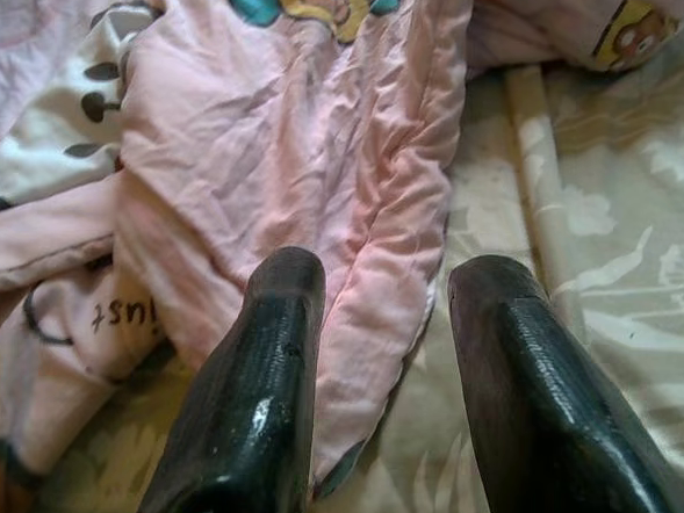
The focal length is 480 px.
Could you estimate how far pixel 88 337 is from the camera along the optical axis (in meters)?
0.24

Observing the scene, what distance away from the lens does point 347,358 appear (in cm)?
24.6

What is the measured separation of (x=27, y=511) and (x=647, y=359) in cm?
34.3

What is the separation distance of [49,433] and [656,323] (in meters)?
0.33

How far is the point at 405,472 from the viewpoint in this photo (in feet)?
0.82

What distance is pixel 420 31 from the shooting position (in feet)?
0.98

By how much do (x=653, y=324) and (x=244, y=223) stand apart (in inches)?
9.45

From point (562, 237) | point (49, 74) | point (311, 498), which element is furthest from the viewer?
point (49, 74)

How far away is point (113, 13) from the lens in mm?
314

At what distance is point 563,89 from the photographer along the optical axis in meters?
0.36

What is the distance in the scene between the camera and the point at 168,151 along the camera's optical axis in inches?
9.43

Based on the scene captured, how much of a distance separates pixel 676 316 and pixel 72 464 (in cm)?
35.3

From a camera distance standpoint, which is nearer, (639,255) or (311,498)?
(311,498)

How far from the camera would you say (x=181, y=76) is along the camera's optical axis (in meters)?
0.27

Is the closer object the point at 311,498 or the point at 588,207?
the point at 311,498

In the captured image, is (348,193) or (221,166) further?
(348,193)

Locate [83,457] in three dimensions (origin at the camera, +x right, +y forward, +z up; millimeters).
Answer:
(-143, 261, -111)

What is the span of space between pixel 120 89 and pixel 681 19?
1.280 feet

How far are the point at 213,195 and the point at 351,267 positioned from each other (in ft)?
0.29

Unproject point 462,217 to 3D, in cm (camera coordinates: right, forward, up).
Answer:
(8.0, 30.6, 2.6)

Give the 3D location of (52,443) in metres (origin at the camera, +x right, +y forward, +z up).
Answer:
(-0.144, 0.236, -0.093)

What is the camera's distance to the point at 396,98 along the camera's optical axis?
304 mm

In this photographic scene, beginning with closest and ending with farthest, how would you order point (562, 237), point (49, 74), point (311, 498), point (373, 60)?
1. point (311, 498)
2. point (562, 237)
3. point (373, 60)
4. point (49, 74)
